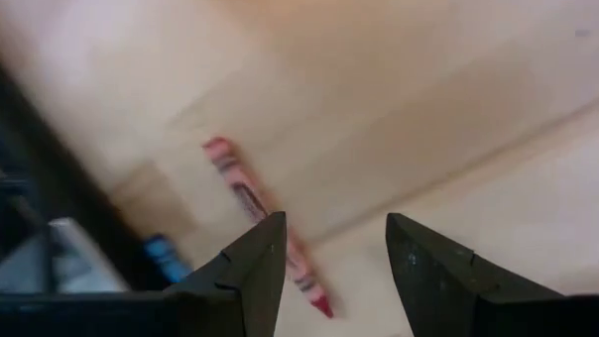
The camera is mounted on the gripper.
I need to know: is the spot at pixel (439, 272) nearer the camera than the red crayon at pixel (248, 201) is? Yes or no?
yes
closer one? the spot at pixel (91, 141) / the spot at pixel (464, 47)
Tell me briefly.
The spot at pixel (464, 47) is nearer the lens.
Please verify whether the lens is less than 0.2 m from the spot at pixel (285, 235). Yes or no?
yes
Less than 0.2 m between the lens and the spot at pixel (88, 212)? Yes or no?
yes
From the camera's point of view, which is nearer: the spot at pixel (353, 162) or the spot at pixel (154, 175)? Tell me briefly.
Going with the spot at pixel (353, 162).
